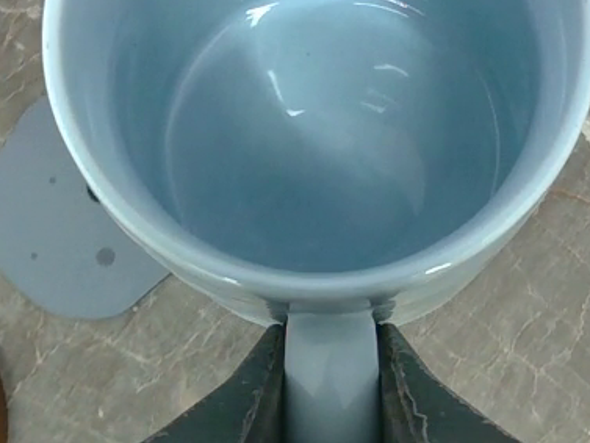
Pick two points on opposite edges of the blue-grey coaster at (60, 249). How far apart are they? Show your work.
Physical size ≈ 7.6 cm
Opposite edges: (0, 152), (114, 315)
Size in pixels = sqrt((114 - 0)^2 + (315 - 152)^2) = 199 px
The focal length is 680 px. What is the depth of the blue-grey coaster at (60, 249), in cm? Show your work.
Distance = focal length * physical size / size in pixels = 680 * 7.6 / 199 = 26.0 cm
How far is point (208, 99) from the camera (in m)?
0.16
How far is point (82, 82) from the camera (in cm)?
11.5
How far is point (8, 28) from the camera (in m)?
0.26
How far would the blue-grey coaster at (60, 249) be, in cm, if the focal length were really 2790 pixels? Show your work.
Distance = focal length * physical size / size in pixels = 2790 * 7.6 / 199 = 106.6 cm
